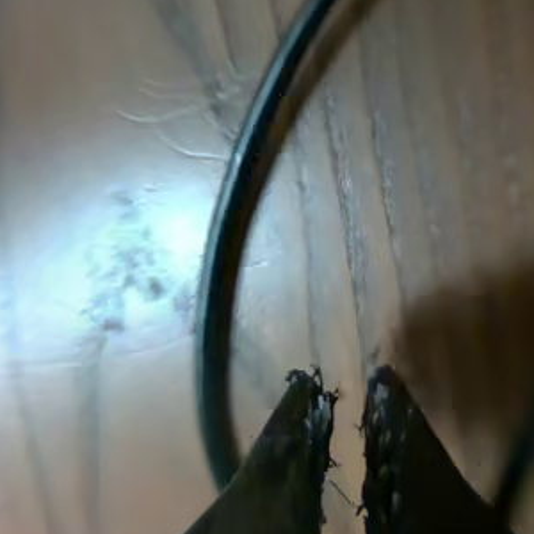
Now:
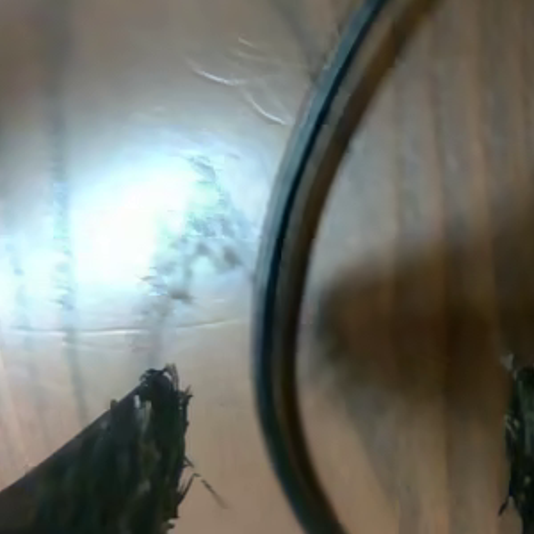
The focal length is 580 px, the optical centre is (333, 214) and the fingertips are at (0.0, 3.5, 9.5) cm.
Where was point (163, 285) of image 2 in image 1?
[98, 317]
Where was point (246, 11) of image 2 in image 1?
[153, 52]
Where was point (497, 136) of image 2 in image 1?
[389, 158]
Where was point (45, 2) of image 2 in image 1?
out of view
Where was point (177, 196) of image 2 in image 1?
[102, 231]
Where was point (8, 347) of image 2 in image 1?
out of view
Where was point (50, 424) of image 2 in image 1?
[0, 456]
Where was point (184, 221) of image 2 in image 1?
[111, 254]
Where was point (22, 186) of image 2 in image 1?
out of view
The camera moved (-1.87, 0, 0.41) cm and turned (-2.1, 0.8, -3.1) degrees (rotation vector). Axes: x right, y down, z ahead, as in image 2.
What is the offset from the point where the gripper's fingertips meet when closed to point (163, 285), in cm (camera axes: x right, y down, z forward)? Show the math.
Match in image 1: (98, 317)
Lens distortion: small
Without the rotation = (98, 317) rotated by (2.1, -0.8, 3.1) degrees = (85, 283)
Disparity in x = 85 − 163 = -78 px
Pixels from centre = 85 − 333 = -248 px
Depth = (focal length × move right − pixels from centre × move ahead) ÷ disparity = (580 × (-1.87) − (-248) × 0.41) ÷ (-78) = (-1084.6 − (-101.68)) ÷ (-78) = -982.92 ÷ (-78) = 12.6 cm
Right of the camera = (x − centre x) × depth ÷ focal length = (163 − 333) × 12.6 ÷ 580 = -3.7 cm
Down from the camera = (y − centre y) × depth ÷ focal length = (285 − 214) × 12.6 ÷ 580 = 1.5 cm
Offset = (right, down, depth) − fingertips = (-3.7, 1.5, 12.6) − (0.0, 3.5, 9.5) = (-3.7, -2.0, 3.1) cm
Would closing now pinch that exact spot? no
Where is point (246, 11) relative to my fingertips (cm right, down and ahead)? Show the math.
Match in image 1: (153, 52)
Lens distortion: small
Without the rotation = (153, 52) rotated by (2.1, -0.8, 3.1) degrees = (152, 18)
Disparity in x = 152 − 246 = -94 px
Pixels from centre = 152 − 333 = -181 px
Depth = (focal length × move right − pixels from centre × move ahead) ÷ disparity = (580 × (-1.87) − (-181) × 0.41) ÷ (-94) = (-1084.6 − (-74.21)) ÷ (-94) = -1010.39 ÷ (-94) = 10.7 cm
Right of the camera = (x − centre x) × depth ÷ focal length = (246 − 333) × 10.7 ÷ 580 = -1.6 cm
Down from the camera = (y − centre y) × depth ÷ focal length = (11 − 214) × 10.7 ÷ 580 = -3.7 cm
Offset = (right, down, depth) − fingertips = (-1.6, -3.7, 10.7) − (0.0, 3.5, 9.5) = (-1.6, -7.2, 1.2) cm
Would closing now pinch that exact spot? no
